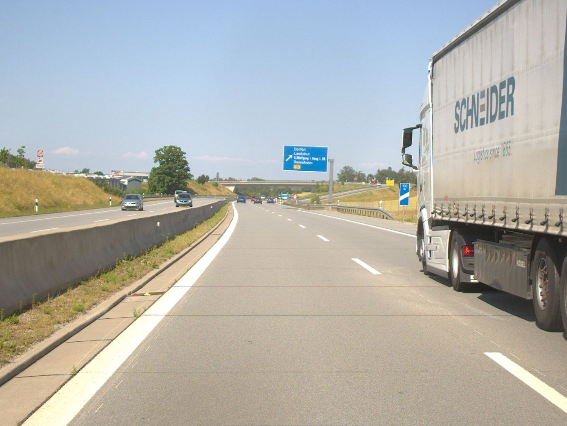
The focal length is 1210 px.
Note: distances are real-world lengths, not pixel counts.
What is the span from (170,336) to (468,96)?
7.69 meters

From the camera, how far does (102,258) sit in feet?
71.3

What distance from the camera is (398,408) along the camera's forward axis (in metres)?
8.83

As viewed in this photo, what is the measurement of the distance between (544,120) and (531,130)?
81 cm

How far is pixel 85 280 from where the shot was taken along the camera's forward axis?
19.1m

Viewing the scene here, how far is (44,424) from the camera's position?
817cm

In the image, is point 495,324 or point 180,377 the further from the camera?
point 495,324

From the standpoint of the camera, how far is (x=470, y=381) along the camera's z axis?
393 inches

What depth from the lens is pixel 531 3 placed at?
14451 millimetres

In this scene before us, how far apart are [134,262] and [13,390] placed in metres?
14.8

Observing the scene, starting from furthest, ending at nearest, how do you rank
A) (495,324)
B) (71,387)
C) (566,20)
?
(495,324), (566,20), (71,387)

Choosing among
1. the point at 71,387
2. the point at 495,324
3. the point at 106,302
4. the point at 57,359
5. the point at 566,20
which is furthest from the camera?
the point at 106,302

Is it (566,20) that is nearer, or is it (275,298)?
(566,20)

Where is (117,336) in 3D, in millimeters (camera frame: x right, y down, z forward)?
(-1832, 1346, 13380)

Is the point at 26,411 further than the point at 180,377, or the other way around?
the point at 180,377

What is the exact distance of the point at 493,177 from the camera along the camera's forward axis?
55.2 feet

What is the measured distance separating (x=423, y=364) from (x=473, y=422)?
9.12 feet

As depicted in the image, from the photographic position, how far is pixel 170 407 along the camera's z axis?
8834 millimetres

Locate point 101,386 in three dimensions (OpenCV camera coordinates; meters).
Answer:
(-1.46, 1.38, 9.75)

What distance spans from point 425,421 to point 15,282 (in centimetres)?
773

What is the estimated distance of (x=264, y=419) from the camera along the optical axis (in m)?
8.36

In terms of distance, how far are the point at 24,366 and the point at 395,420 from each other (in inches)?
154

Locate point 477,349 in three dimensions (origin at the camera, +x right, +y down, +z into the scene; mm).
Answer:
(1942, 1354, 12155)
